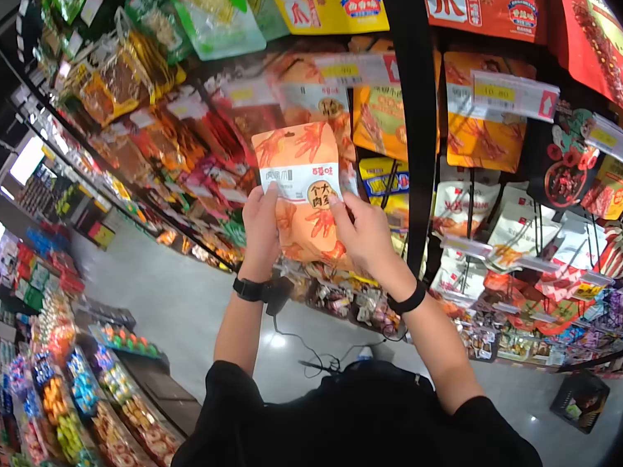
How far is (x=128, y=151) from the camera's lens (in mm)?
807

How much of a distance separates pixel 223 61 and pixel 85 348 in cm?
194.3

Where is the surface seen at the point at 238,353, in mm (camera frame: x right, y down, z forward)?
(-125, 212, 398)

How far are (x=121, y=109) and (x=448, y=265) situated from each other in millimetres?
1180

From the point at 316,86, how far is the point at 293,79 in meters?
0.053

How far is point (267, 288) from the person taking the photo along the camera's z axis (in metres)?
0.410

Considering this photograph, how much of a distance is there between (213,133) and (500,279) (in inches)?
37.65

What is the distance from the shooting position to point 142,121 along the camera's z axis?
45.9cm

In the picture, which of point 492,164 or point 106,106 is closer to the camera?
point 492,164

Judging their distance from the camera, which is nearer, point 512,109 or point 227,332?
point 512,109

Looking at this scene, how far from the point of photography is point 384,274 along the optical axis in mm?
351

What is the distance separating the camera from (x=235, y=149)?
630 mm

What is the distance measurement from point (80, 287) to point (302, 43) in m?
4.590

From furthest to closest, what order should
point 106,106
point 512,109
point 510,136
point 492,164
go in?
point 106,106, point 492,164, point 510,136, point 512,109

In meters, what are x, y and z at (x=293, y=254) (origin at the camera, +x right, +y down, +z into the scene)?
(-0.034, 0.040, 0.475)

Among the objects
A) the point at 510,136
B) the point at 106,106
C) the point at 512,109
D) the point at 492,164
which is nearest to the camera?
the point at 512,109

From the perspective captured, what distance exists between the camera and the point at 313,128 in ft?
1.120

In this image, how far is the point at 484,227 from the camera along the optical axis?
628 mm

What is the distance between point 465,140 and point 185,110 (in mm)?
509

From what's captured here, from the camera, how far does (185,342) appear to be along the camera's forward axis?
5.701 feet

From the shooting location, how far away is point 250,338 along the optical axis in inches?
16.15

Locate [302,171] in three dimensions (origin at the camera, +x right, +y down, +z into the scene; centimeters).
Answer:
(-1.3, -9.4, 37.8)

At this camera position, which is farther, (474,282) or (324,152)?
(474,282)
